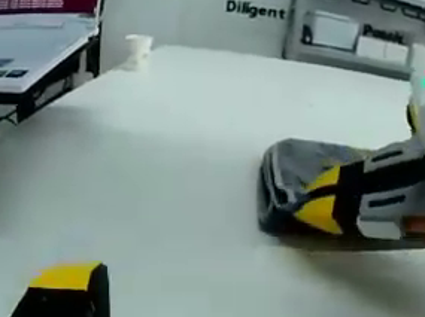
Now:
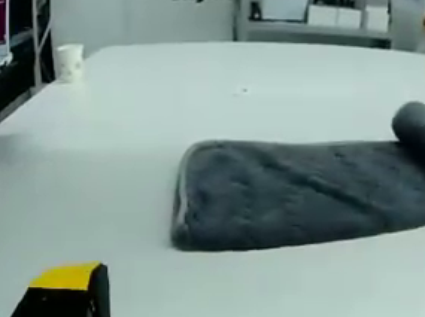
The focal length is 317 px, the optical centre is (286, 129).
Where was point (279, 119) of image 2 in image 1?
[346, 136]
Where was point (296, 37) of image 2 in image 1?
[346, 65]
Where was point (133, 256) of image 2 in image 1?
[223, 235]
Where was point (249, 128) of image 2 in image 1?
[320, 139]
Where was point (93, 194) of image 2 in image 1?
[174, 174]
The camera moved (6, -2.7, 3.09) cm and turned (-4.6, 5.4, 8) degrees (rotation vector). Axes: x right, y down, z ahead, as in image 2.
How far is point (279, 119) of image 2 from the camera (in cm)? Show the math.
Match in image 1: (346, 136)
Lens distortion: small
Without the rotation = (346, 136) rotated by (4.6, -5.4, -8) degrees = (314, 104)
Disparity in x = 314 - 279 = 35 px
Pixels from centre = 314 - 286 = 28 px
Depth = (focal length * move right - pixels from centre * move ahead) / disparity = (317 * 6 - 28 * 3.09) / 35 = (1902 - 86.52) / 35 = 1815.48 / 35 = 51.9 cm
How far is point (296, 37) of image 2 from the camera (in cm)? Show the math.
Match in image 1: (346, 65)
Lens distortion: small
Without the rotation = (346, 65) rotated by (4.6, -5.4, -8) degrees = (305, 33)
Disparity in x = 305 - 296 = 9 px, too small to triangulate
Depth: about 287.6 cm
